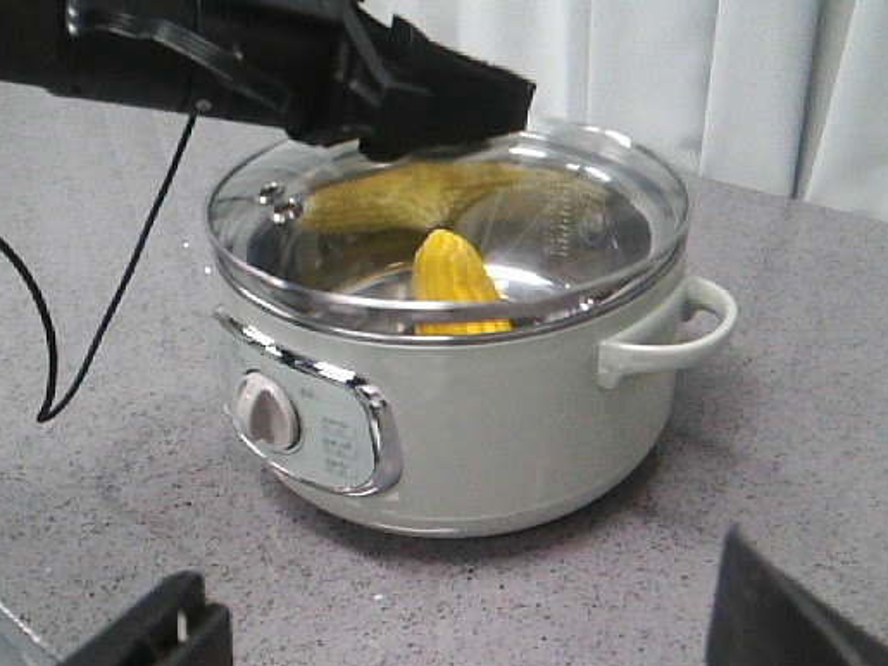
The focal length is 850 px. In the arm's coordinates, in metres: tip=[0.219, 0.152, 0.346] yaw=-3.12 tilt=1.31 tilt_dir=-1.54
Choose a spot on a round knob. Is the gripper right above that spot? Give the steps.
Round knob: at (268, 418)
Going straight down, the gripper lands: below the picture
Gap right in the picture ≈ -0.094 m
Gap up in the picture ≈ 0.234 m
Picture right, in the arm's axes = (cos(yaw), sin(yaw)) = (cos(-3.12), sin(-3.12)) = (-1.000, -0.022)
Picture up, in the arm's axes = (-sin(yaw), cos(yaw)) = (0.022, -1.000)
Move = gap right · picture right + gap up · picture up = -0.094 · (-1.000, -0.022) + 0.234 · (0.022, -1.000) = (0.099, -0.232) m
Goal = tip + move = (0.219, 0.152) + (0.099, -0.232) = (0.318, -0.080) m
Distance to move = √(0.099² + (-0.232)²) = 0.252 m
Lined up (within 0.02 m)? 0.252 ≥ 0.02, so no
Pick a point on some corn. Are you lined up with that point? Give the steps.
Corn: at (447, 275)
Going straight down, the gripper lands: below the picture
Gap right in the picture ≈ -0.012 m
Gap up in the picture ≈ 0.335 m
Picture right, in the arm's axes = (cos(yaw), sin(yaw)) = (cos(-3.12), sin(-3.12)) = (-1.000, -0.022)
Picture up, in the arm's axes = (-sin(yaw), cos(yaw)) = (0.022, -1.000)
Move = gap right · picture right + gap up · picture up = -0.012 · (-1.000, -0.022) + 0.335 · (0.022, -1.000) = (0.019, -0.335) m
Goal = tip + move = (0.219, 0.152) + (0.019, -0.335) = (0.238, -0.183) m
Distance to move = √(0.019² + (-0.335)²) = 0.336 m
Lined up (within 0.02 m)? 0.336 ≥ 0.02, so no
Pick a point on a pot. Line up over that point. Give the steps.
Pot: at (409, 432)
Going straight down, the gripper lands: below the picture
Gap right in the picture ≈ -0.028 m
Gap up in the picture ≈ 0.213 m
Picture right, in the arm's axes = (cos(yaw), sin(yaw)) = (cos(-3.12), sin(-3.12)) = (-1.000, -0.022)
Picture up, in the arm's axes = (-sin(yaw), cos(yaw)) = (0.022, -1.000)
Move = gap right · picture right + gap up · picture up = -0.028 · (-1.000, -0.022) + 0.213 · (0.022, -1.000) = (0.033, -0.212) m
Goal = tip + move = (0.219, 0.152) + (0.033, -0.212) = (0.252, -0.060) m
Distance to move = √(0.033² + (-0.212)²) = 0.215 m
Lined up already (within 0.02 m)? 0.215 ≥ 0.02, so no
